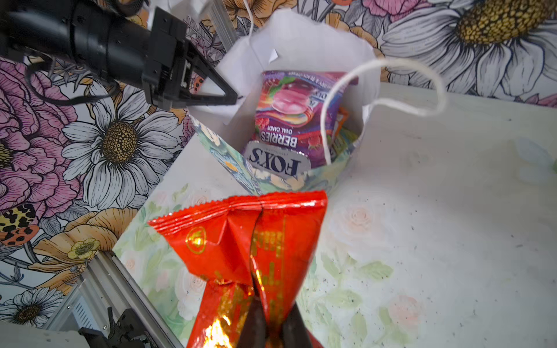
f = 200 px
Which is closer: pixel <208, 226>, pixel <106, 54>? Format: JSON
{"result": "pixel <208, 226>"}
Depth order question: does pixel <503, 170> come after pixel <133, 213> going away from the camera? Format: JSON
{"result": false}
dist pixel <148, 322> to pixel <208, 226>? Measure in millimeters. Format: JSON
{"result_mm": 470}
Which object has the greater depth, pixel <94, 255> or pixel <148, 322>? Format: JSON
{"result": "pixel <94, 255>"}
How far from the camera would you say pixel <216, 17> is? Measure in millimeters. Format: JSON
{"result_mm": 564}
